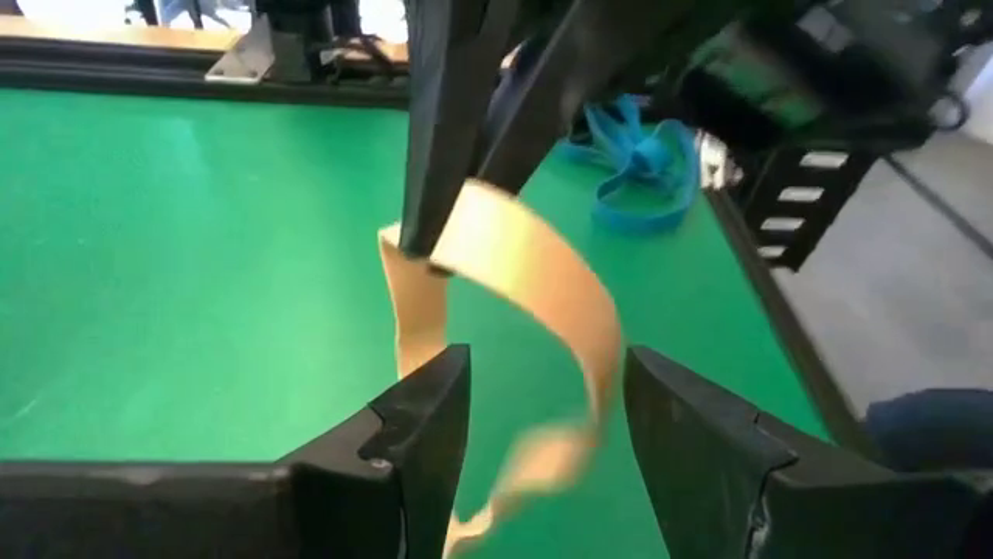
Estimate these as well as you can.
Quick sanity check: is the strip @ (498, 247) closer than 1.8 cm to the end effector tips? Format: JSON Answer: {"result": false}
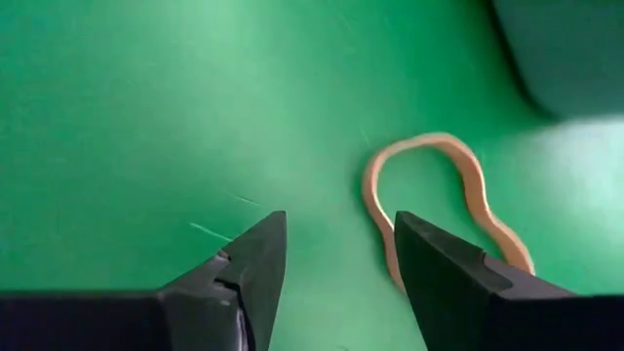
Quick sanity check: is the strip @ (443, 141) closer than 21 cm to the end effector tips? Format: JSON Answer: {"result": true}
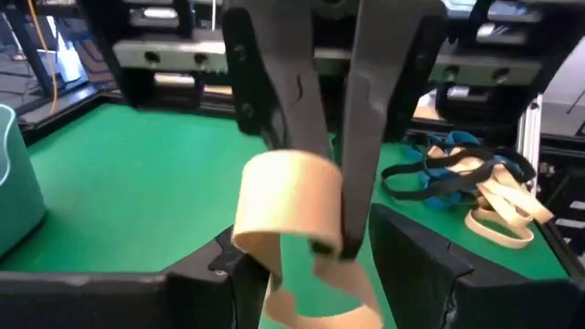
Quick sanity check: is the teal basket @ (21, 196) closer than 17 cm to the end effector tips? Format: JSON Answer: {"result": false}
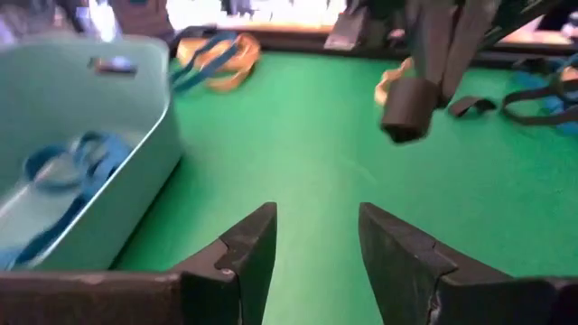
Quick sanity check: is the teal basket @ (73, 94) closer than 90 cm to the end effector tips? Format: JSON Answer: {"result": true}
